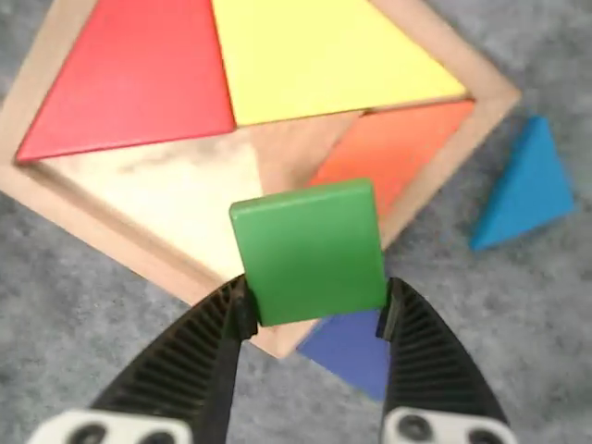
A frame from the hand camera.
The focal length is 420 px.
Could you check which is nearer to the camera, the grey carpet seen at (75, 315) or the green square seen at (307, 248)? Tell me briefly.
That's the green square.

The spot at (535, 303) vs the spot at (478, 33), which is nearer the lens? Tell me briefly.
It looks like the spot at (478, 33) is nearer.

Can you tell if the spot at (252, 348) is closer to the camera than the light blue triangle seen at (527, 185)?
No.

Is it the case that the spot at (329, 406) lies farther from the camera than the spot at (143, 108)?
Yes.

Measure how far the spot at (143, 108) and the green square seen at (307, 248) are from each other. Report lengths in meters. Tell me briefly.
That's roughly 0.064 m.

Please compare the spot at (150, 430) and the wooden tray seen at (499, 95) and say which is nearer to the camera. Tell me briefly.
The spot at (150, 430) is closer.

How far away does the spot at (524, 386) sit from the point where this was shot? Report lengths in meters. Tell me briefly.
Roughly 0.176 m.

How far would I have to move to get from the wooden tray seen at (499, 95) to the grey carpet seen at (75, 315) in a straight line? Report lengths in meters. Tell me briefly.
About 0.167 m apart.

